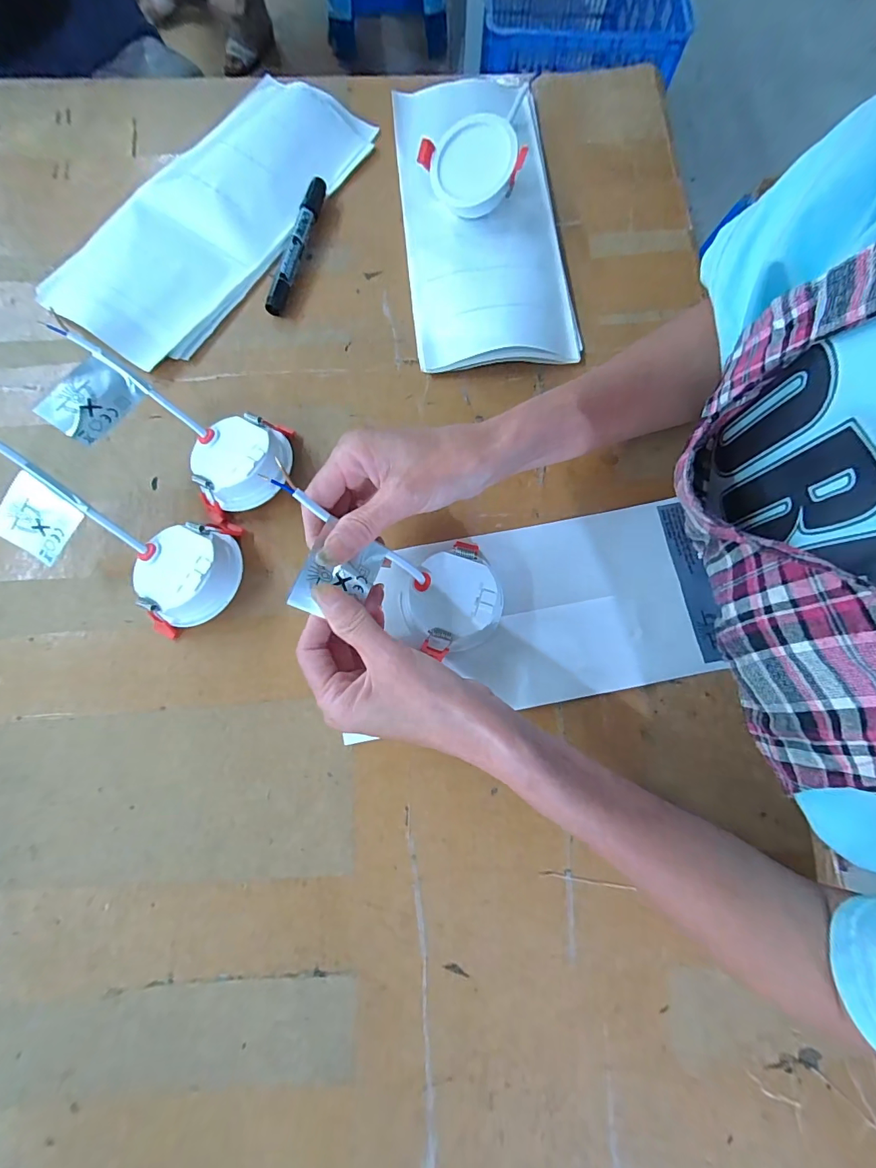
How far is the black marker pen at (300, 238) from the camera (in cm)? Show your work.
Edge pixels: (321, 178), (271, 315)
Physical span parallel to the image plane ≈ 12.6 cm
Apparent span = √((321 - 271)² + (315 - 178)²) = 146 px
Focal length ≈ 450 px
Distance = focal length × physical span / apparent span = 450 × 12.6 / 146 = 38.8 cm
